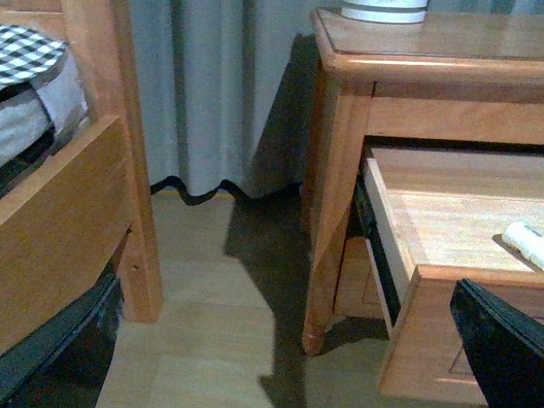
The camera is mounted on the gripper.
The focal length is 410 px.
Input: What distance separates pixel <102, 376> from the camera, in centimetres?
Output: 8.8 centimetres.
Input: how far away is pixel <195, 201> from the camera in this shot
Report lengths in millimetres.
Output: Close to 1097 millimetres.
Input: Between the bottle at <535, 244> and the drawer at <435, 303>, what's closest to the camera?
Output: The drawer, I think.
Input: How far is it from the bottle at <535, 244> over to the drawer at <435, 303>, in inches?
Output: 4.8 inches
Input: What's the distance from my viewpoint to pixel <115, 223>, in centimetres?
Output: Depth: 53.5 centimetres.
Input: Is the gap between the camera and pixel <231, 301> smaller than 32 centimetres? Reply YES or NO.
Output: NO
